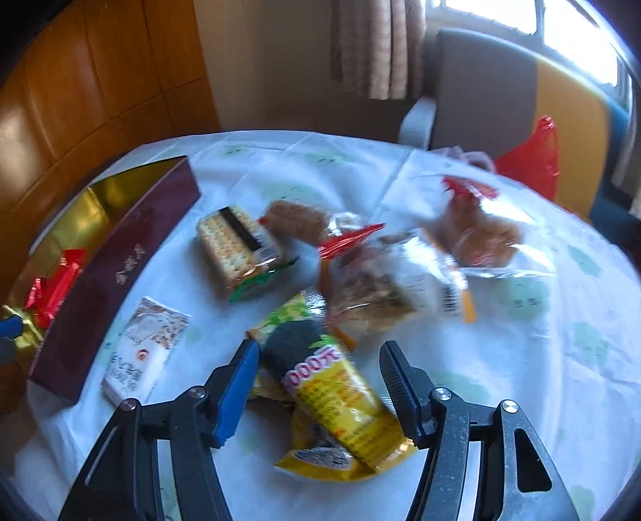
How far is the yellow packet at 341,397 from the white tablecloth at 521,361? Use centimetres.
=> The real-world distance between the yellow packet at 341,397 and the white tablecloth at 521,361 is approximately 12.4 centimetres.
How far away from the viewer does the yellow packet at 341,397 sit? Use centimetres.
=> The camera depth at the yellow packet at 341,397 is 9.2 centimetres.
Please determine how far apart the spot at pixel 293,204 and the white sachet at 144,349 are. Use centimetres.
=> The white sachet at 144,349 lies at a distance from the spot at pixel 293,204 of about 15.4 centimetres.
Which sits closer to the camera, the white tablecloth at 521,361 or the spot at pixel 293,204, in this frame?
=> Comparing how far the white tablecloth at 521,361 and the spot at pixel 293,204 are from the camera, the nearer is the white tablecloth at 521,361.
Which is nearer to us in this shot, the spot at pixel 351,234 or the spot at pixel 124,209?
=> Of the spot at pixel 351,234 and the spot at pixel 124,209, the camera is closer to the spot at pixel 351,234.
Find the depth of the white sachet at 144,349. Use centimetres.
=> The camera depth at the white sachet at 144,349 is 14.0 centimetres.
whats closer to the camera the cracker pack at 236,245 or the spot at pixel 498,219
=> Comparing the cracker pack at 236,245 with the spot at pixel 498,219, the nearer to the camera is the spot at pixel 498,219.
